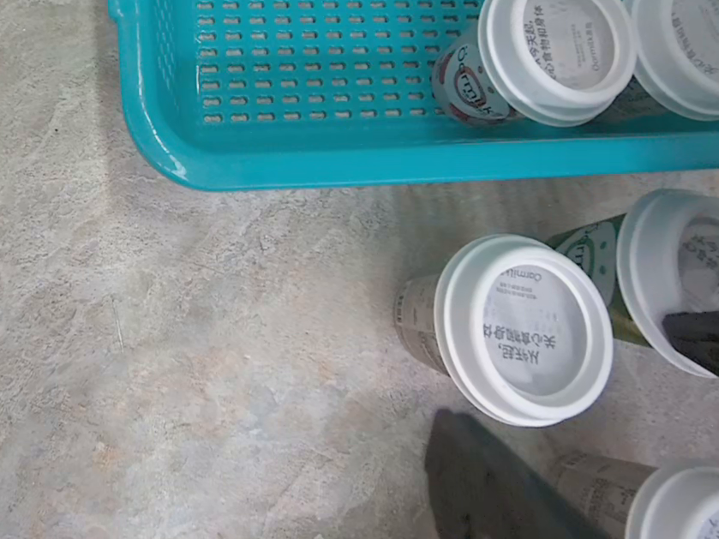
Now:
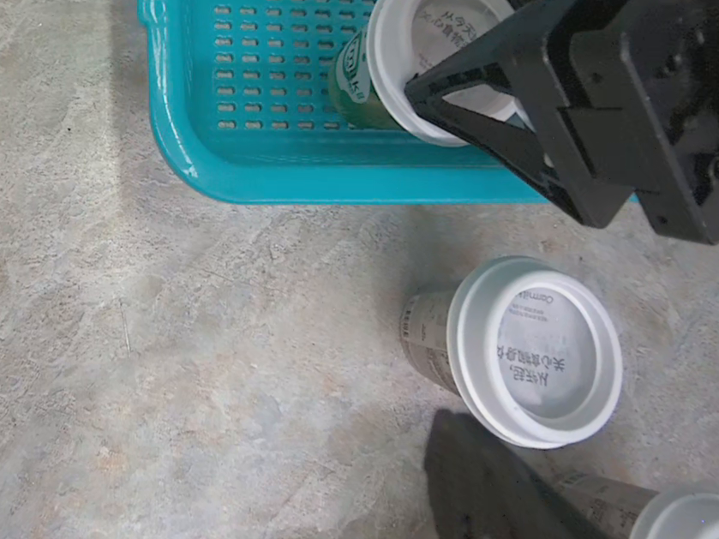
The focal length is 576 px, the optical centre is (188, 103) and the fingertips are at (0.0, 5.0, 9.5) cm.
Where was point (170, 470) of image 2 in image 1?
[166, 462]
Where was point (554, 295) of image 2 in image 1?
[541, 272]
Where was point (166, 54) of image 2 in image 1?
[139, 49]
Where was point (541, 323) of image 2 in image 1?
[530, 301]
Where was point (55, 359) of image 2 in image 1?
[48, 357]
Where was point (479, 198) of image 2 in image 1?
[468, 175]
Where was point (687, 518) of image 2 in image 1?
[687, 490]
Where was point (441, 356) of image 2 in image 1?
[431, 338]
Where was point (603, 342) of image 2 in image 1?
[593, 316]
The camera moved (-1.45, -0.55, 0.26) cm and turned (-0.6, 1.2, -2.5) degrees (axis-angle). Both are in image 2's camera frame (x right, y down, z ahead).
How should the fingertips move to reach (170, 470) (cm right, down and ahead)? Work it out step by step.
Same point in image 1: (166, 462)
Lens distortion: small
Corrected for the turn = (166, 462) rotated by (0.6, -1.2, 2.5) degrees = (139, 453)
Parallax in x = 139 - 170 = -31 px
Pixels from centre = 139 - 188 = -49 px
Depth = (focal length * move right - pixels from centre * move ahead) / parallax = (576 * (-1.45) - (-49) * 0.26) / (-31) = (-835.2 - (-12.74)) / (-31) = -822.46 / (-31) = 26.5 cm
Right of the camera ≈ -0.8 cm
Down from the camera ≈ 15.8 cm
Offset = (right, down, depth) - fingertips = (-0.8, 15.8, 26.5) - (0.0, 5.0, 9.5) = (-0.8, 10.8, 17.0) cm
Would closing now pinch that exact spot? no
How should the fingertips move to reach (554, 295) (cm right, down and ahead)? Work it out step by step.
Same point in image 1: (541, 272)
Lens distortion: small
Corrected for the turn = (541, 272) rotated by (0.6, -1.2, 2.5) degrees = (516, 278)
Parallax in x = 516 - 554 = -38 px
Pixels from centre = 516 - 188 = 328 px
Depth = (focal length * move right - pixels from centre * move ahead) / parallax = (576 * (-1.45) - 328 * 0.26) / (-38) = (-835.2 - 85.28) / (-38) = -920.48 / (-38) = 24.2 cm
Right of the camera ≈ 15.4 cm
Down from the camera ≈ 7.5 cm
Offset = (right, down, depth) - fingertips = (15.4, 7.5, 24.2) - (0.0, 5.0, 9.5) = (15.4, 2.5, 14.7) cm
Would closing now pinch that exact spot? no
